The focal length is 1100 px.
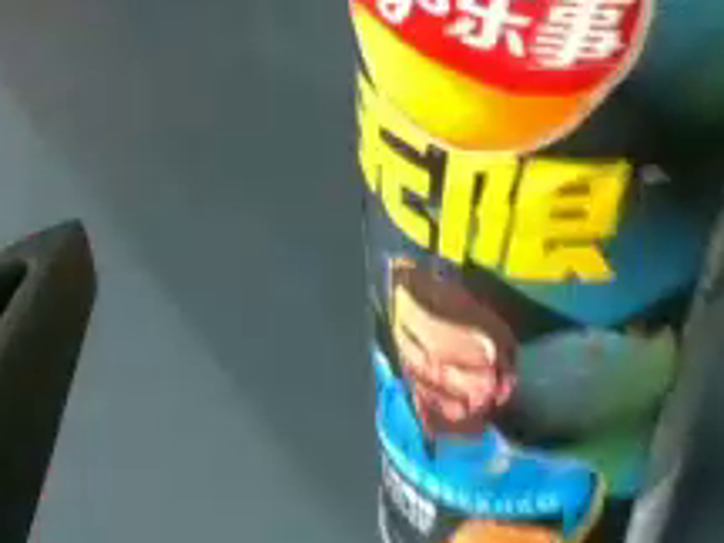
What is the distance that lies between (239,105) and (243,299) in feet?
0.298

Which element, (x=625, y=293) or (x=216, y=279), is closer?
(x=625, y=293)

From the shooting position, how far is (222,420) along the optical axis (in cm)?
28.7

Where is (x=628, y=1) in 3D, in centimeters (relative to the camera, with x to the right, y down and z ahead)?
(3.0, -3.0, 12.2)

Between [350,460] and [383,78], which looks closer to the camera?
[383,78]

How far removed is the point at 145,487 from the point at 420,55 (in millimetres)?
170

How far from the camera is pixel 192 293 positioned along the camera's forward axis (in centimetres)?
31.9

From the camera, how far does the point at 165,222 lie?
340 millimetres

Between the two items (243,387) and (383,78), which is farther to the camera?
(243,387)

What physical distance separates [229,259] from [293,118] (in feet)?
0.227

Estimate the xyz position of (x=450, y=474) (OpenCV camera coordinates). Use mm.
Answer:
(17, 38, 202)

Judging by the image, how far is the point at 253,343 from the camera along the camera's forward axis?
30.5 cm

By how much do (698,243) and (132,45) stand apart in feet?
0.960

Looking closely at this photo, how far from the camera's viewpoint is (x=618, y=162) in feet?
0.460

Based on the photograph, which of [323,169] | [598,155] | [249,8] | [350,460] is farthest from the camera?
[249,8]

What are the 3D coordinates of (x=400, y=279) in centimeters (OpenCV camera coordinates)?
(0.6, 0.2, 17.3)

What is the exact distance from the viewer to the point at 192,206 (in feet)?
1.132

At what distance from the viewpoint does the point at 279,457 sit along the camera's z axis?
278 millimetres

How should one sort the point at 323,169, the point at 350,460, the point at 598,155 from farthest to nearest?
1. the point at 323,169
2. the point at 350,460
3. the point at 598,155

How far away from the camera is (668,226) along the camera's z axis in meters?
0.151

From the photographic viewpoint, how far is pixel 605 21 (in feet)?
0.405

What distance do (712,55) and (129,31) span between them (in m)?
0.315

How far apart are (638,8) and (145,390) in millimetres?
203
